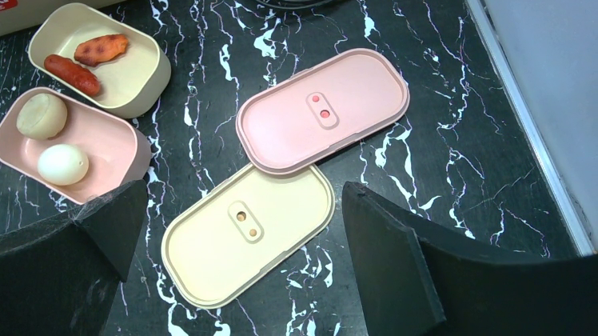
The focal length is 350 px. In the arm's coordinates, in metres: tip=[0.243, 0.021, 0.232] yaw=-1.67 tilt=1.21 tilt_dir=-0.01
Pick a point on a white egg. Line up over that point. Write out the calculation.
White egg: pixel (62, 162)
Spot straight below the gripper: (295, 233)
Gap right in the picture ≈ -0.248 m
Gap up in the picture ≈ 0.078 m
Picture right, in the arm's axes = (cos(yaw), sin(yaw)) = (cos(-1.67), sin(-1.67)) = (-0.099, -0.995)
Picture up, in the arm's axes = (-sin(yaw), cos(yaw)) = (0.995, -0.099)
Move = gap right · picture right + gap up · picture up = -0.248 · (-0.099, -0.995) + 0.078 · (0.995, -0.099) = (0.102, 0.239) m
Goal = tip + move = (0.243, 0.021) + (0.102, 0.239) = (0.345, 0.260) m
Distance to move = √(0.102² + 0.239²) = 0.260 m
Lined up before the move (within 0.02 m)? 0.260 ≥ 0.02, so no
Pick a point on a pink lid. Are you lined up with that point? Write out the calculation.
Pink lid: pixel (342, 99)
Spot straight below the gripper: (295, 233)
Gap right in the picture ≈ 0.058 m
Gap up in the picture ≈ 0.141 m
Picture right, in the arm's axes = (cos(yaw), sin(yaw)) = (cos(-1.67), sin(-1.67)) = (-0.099, -0.995)
Picture up, in the arm's axes = (-sin(yaw), cos(yaw)) = (0.995, -0.099)
Move = gap right · picture right + gap up · picture up = 0.058 · (-0.099, -0.995) + 0.141 · (0.995, -0.099) = (0.135, -0.072) m
Goal = tip + move = (0.243, 0.021) + (0.135, -0.072) = (0.378, -0.051) m
Distance to move = √(0.135² + (-0.072)²) = 0.153 m
Lined up (within 0.02 m)? 0.153 ≥ 0.02, so no
